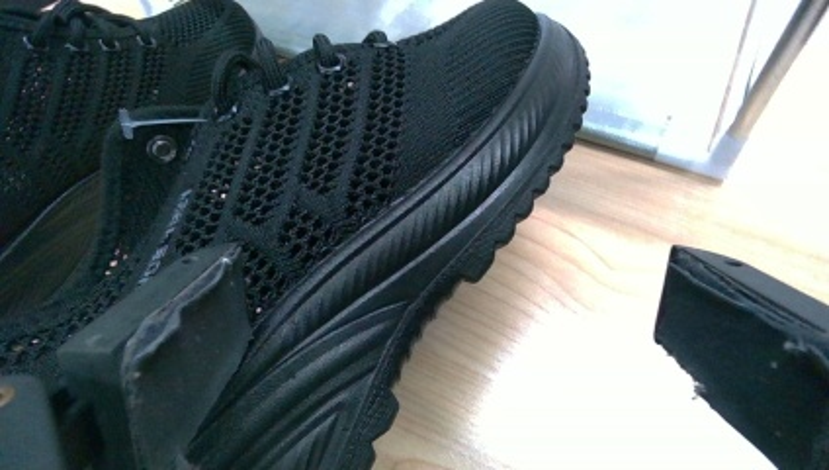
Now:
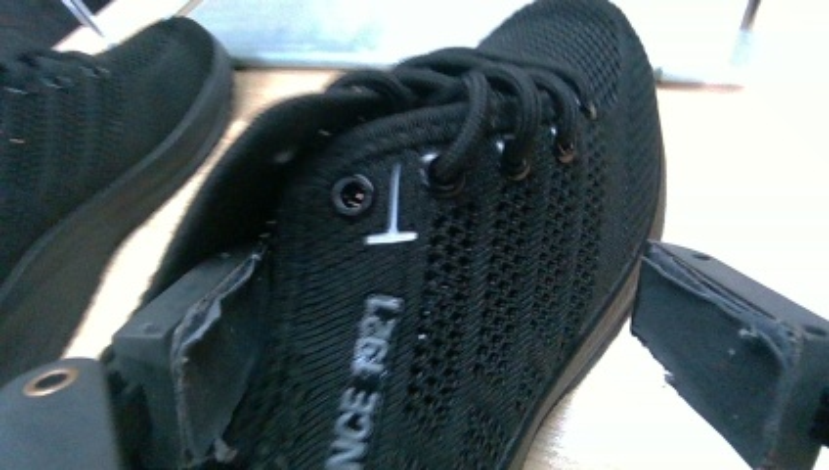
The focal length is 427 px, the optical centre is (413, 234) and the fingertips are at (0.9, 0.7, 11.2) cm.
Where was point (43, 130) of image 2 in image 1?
[90, 88]
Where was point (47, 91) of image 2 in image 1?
[99, 51]
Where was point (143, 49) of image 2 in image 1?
[189, 25]
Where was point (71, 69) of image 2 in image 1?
[122, 34]
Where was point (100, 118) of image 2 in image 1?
[142, 84]
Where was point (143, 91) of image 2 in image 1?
[185, 65]
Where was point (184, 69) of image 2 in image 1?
[224, 50]
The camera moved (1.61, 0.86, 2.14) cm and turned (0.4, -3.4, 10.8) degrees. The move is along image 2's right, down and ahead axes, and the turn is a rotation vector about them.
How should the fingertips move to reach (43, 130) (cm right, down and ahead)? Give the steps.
Same point in image 1: (90, 88)
Lens distortion: small
Without the rotation = (90, 88) rotated by (-0.4, 3.4, -10.8) degrees = (109, 155)
Parallax in x = 109 − 43 = 66 px
Pixels from centre = 109 − 413 = -304 px
Depth = (focal length × move right − pixels from centre × move ahead) / parallax = (427 × 1.61 − (-304) × 2.14) / 66 = (687.47 − (-650.56)) / 66 = 1338.03 / 66 = 20.3 cm
Right of the camera ≈ -17.8 cm
Down from the camera ≈ -5.0 cm
From the fingertips = (right, down, depth) − fingertips = (-17.8, -5.0, 20.3) − (0.9, 0.7, 11.2) = (-18.7, -5.7, 9.1) cm
Between the fingers? no
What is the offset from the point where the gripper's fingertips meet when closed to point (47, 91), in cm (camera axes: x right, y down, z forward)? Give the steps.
Same point in image 1: (99, 51)
Lens distortion: small
Without the rotation = (99, 51) rotated by (-0.4, 3.4, -10.8) degrees = (110, 119)
Parallax in x = 110 − 47 = 63 px
Pixels from centre = 110 − 413 = -303 px
Depth = (focal length × move right − pixels from centre × move ahead) / parallax = (427 × 1.61 − (-303) × 2.14) / 63 = (687.47 − (-648.42)) / 63 = 1335.89 / 63 = 21.2 cm
Right of the camera ≈ -18.4 cm
Down from the camera ≈ -7.2 cm
From the fingertips = (right, down, depth) − fingertips = (-18.4, -7.2, 21.2) − (0.9, 0.7, 11.2) = (-19.3, -7.9, 10.0) cm
Between the fingers? no
